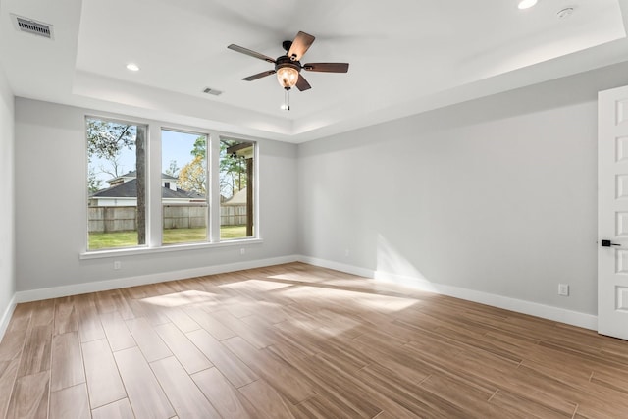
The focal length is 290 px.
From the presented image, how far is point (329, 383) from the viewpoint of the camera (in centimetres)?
213

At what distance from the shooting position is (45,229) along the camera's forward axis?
13.1 feet

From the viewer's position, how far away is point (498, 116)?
3.67m

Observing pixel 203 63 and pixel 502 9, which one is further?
pixel 203 63

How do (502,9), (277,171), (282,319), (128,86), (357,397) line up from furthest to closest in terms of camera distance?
(277,171)
(128,86)
(282,319)
(502,9)
(357,397)

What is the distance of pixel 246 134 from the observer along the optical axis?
583 centimetres

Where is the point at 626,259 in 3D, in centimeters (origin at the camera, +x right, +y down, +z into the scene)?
(297, 47, 279)

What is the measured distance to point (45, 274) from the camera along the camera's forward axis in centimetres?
397

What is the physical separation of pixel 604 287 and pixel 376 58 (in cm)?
335

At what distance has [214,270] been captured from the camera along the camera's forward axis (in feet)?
17.9

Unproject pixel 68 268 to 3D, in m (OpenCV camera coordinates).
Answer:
(-3.46, 0.83, 4.13)

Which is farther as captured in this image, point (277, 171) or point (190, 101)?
point (277, 171)

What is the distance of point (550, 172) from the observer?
3.30 metres

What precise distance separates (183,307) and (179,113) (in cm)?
286

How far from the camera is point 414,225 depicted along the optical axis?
4.57m

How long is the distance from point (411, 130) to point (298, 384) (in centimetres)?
388

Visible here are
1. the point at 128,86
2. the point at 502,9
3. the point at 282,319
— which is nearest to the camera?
the point at 502,9

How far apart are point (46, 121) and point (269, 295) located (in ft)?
12.7

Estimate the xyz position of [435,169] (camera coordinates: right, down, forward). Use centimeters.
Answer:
(179, -59, 434)

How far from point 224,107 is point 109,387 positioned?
418 centimetres

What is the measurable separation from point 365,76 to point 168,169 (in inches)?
141

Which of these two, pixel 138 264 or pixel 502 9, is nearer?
pixel 502 9

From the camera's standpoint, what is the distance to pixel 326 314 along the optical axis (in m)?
3.49
